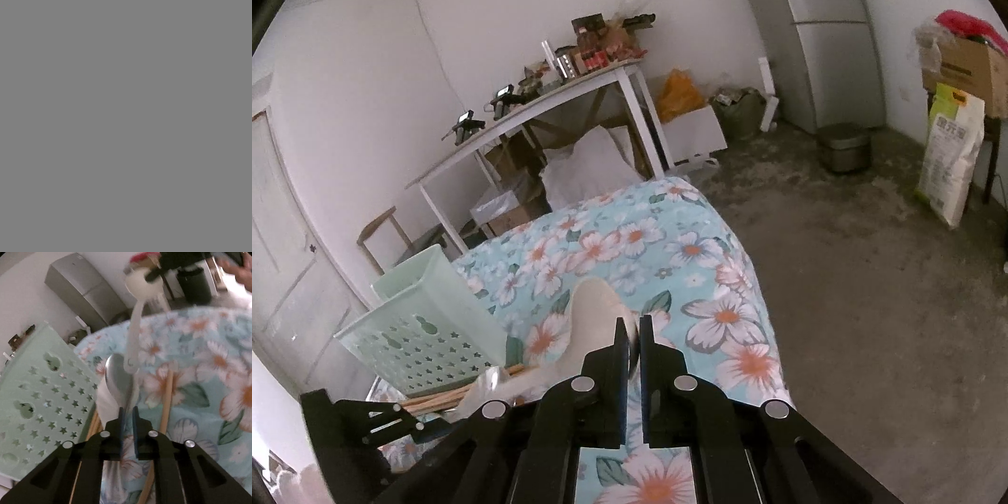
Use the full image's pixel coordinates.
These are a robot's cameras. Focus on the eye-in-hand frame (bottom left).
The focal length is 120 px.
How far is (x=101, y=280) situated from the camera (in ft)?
4.84

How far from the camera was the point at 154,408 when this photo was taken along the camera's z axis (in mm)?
109

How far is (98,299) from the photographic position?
1555 mm

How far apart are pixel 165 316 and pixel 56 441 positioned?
0.26 meters

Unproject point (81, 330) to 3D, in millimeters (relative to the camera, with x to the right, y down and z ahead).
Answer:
(-767, -841, 1872)

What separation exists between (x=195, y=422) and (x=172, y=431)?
2.1cm

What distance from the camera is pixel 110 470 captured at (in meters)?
0.09

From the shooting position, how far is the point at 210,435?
64mm

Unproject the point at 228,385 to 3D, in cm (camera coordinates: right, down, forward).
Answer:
(8.9, 0.6, 7.5)

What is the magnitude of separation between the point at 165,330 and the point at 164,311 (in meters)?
1.35

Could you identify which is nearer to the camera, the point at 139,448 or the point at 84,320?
the point at 139,448

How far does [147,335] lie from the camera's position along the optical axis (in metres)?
0.18

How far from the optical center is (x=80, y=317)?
1878 mm

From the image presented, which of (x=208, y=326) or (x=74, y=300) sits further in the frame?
(x=74, y=300)

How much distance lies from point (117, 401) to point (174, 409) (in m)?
0.06

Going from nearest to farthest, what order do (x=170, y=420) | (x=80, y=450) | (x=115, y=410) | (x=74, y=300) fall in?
(x=80, y=450) → (x=170, y=420) → (x=115, y=410) → (x=74, y=300)

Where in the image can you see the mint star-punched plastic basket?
[35,399]

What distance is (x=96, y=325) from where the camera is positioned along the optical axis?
1.92 m
